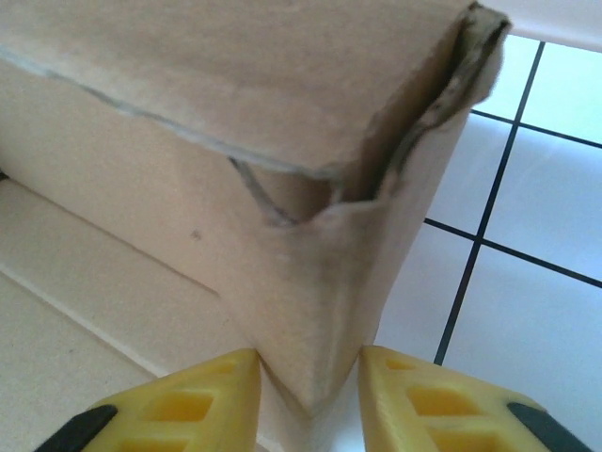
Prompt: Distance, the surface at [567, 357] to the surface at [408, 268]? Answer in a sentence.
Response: Going straight from the surface at [567, 357] to the surface at [408, 268] covers 8.4 cm.

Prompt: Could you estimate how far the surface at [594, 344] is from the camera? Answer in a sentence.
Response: The scene depth at the surface at [594, 344] is 17.9 cm.

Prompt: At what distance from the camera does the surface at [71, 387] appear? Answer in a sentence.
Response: From the lens, the surface at [71, 387] is about 18.8 cm away.

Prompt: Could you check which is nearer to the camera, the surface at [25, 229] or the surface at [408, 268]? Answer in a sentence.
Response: Checking the surface at [25, 229] against the surface at [408, 268], the one with less depth is the surface at [408, 268].

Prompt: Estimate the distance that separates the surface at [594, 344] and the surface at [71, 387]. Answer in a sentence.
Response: The 3D distance between the surface at [594, 344] and the surface at [71, 387] comes to 26.1 cm.

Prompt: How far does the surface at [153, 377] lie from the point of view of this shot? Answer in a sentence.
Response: Seen from the camera, the surface at [153, 377] lies at a depth of 18.7 cm.

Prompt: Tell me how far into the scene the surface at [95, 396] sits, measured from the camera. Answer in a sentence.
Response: The estimated depth of the surface at [95, 396] from the camera is 18.4 cm.

